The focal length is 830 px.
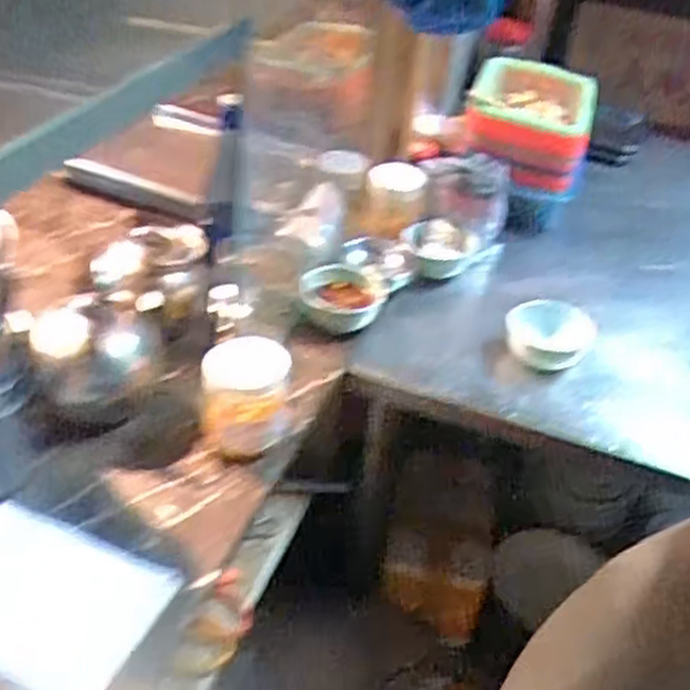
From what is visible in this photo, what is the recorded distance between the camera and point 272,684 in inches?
46.44

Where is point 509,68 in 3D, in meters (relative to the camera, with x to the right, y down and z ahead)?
(0.277, -0.468, 1.410)

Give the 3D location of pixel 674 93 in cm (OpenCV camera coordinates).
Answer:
(70.3, -53.6, 178.3)

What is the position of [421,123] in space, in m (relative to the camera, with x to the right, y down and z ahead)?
(0.124, -0.357, 1.343)

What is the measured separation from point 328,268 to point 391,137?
538mm

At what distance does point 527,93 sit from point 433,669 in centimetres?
96.4

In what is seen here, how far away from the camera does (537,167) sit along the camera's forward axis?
4.224ft

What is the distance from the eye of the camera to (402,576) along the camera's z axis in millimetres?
1266

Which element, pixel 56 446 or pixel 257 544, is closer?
pixel 56 446

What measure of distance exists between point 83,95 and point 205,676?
102.6 centimetres

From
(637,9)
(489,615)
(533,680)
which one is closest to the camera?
(533,680)

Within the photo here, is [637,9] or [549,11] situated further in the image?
[637,9]

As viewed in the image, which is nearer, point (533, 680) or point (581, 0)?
point (533, 680)

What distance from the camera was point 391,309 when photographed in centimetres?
110.6

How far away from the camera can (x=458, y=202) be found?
46.72 inches

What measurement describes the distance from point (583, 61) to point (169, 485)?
140.5 centimetres

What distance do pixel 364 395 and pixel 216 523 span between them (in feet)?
0.957

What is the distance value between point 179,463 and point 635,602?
499 millimetres

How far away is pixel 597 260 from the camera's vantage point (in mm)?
1340

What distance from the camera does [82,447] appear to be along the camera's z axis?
0.806m

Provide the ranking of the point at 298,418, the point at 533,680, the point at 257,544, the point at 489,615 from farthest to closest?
the point at 489,615, the point at 257,544, the point at 298,418, the point at 533,680

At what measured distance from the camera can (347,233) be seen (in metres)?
1.169

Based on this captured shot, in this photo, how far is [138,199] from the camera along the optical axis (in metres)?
1.199
